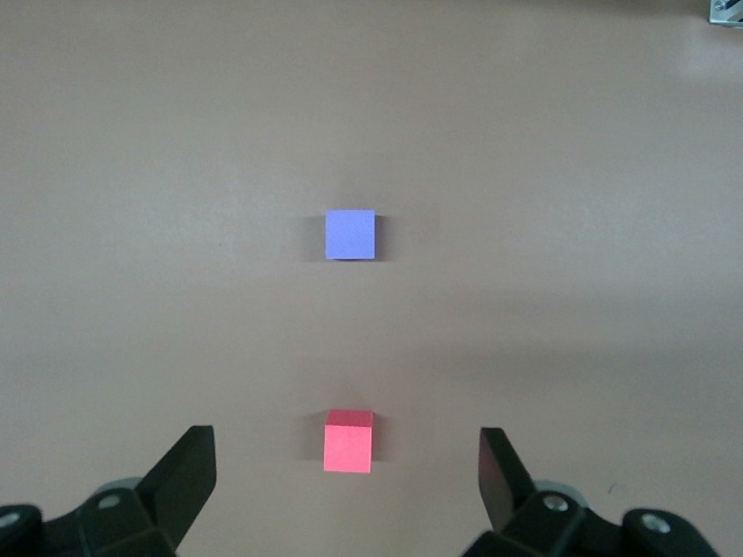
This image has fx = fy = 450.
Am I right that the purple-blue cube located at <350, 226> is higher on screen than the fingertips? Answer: Yes.
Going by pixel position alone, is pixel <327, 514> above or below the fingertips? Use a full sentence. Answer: Pixel <327, 514> appears below the fingertips in the camera image.
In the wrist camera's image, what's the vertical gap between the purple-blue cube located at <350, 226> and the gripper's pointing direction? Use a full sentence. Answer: In the gripper's own frame, the purple-blue cube located at <350, 226>'s up/down displacement from the approach line is 0.10 metres up.
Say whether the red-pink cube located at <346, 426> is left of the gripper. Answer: Yes.
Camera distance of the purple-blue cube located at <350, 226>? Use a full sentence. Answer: The image puts the purple-blue cube located at <350, 226> at a depth of 0.56 metres.
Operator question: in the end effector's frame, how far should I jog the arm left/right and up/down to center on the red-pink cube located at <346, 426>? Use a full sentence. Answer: To line the gripper up with the red-pink cube located at <346, 426> in its own frame, it should move 0.03 metres left and 0.16 metres down.
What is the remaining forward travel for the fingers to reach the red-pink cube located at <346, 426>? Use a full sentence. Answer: The remaining forward travel before the fingers are even with the red-pink cube located at <346, 426> is 0.40 metres.
